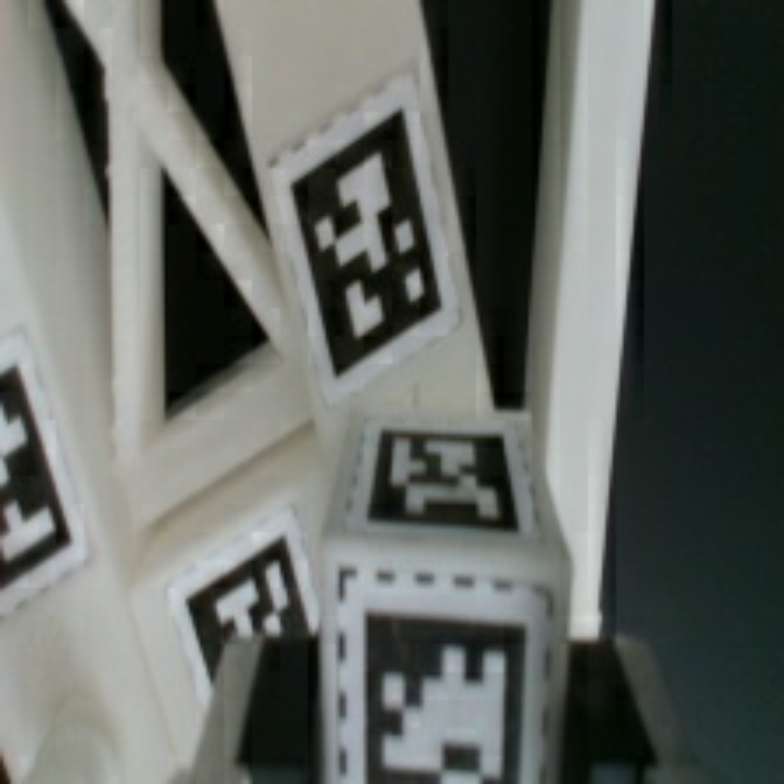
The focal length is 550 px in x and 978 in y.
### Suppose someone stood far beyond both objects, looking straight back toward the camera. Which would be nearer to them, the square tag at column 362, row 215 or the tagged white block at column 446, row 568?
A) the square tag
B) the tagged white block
A

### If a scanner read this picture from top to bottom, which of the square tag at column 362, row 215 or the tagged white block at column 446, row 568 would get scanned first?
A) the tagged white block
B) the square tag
B

